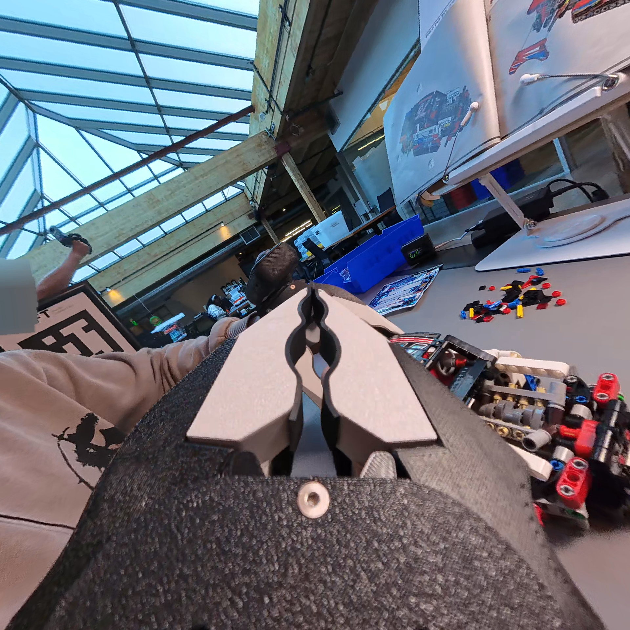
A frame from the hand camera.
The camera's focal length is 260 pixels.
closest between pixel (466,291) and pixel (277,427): Pixel (277,427)
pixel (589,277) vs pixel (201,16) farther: Pixel (201,16)
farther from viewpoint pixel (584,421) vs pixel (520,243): Pixel (520,243)
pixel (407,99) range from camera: 0.466 m
